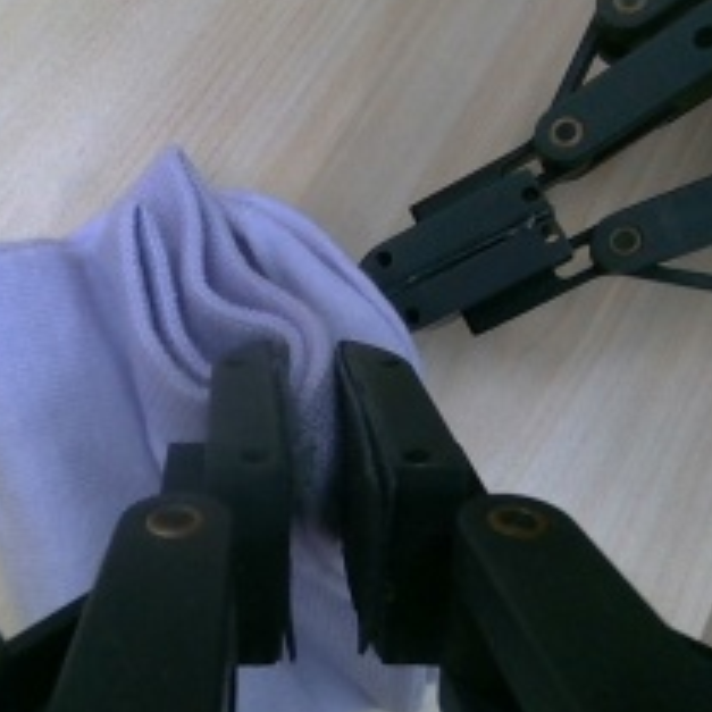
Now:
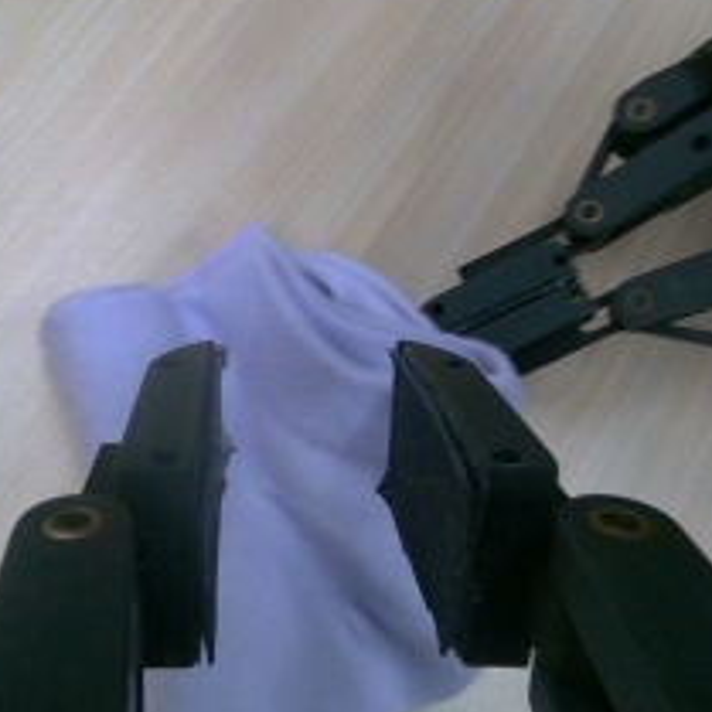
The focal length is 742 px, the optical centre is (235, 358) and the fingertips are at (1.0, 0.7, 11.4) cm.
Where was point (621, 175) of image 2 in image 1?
[606, 83]
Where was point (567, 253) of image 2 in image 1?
[539, 184]
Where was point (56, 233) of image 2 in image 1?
out of view
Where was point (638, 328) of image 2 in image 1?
[624, 273]
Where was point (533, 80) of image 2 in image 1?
out of view
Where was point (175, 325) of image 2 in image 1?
[82, 287]
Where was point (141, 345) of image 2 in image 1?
[41, 314]
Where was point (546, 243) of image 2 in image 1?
[515, 173]
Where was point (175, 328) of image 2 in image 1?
[82, 292]
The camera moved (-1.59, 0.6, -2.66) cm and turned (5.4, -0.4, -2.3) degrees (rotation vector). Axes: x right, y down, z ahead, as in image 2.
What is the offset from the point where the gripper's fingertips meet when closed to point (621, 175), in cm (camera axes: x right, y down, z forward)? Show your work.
Match in image 1: (606, 83)
Lens distortion: small, but the shift is too small to rely on once the turn is undone
Depth ≈ 14.7 cm
Right of the camera = (x − centre x) × depth ÷ focal length = (621 − 235) × 14.7 ÷ 742 = 7.6 cm
Down from the camera = (y − centre y) × depth ÷ focal length = (175 − 358) × 14.7 ÷ 742 = -3.6 cm
Offset = (right, down, depth) − fingertips = (7.6, -3.6, 14.7) − (1.0, 0.7, 11.4) = (6.6, -4.3, 3.3) cm
Between the fingers? no
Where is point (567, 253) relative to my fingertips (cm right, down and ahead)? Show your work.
Match in image 1: (539, 184)
Lens distortion: small
Without the rotation = (539, 184) rotated by (-5.4, 0.4, 2.3) degrees = (545, 268)
Disparity in x = 545 − 567 = -22 px
Pixels from centre = 545 − 235 = 310 px
Depth = (focal length × move right − pixels from centre × move ahead) ÷ disparity = (742 × (-1.59) − 310 × (-2.66)) ÷ (-22) = (-1179.78 − (-824.6)) ÷ (-22) = -355.18 ÷ (-22) = 16.1 cm
Right of the camera = (x − centre x) × depth ÷ focal length = (567 − 235) × 16.1 ÷ 742 = 7.2 cm
Down from the camera = (y − centre y) × depth ÷ focal length = (253 − 358) × 16.1 ÷ 742 = -2.3 cm
Offset = (right, down, depth) − fingertips = (7.2, -2.3, 16.1) − (1.0, 0.7, 11.4) = (6.2, -3.0, 4.7) cm
Between the fingers? no
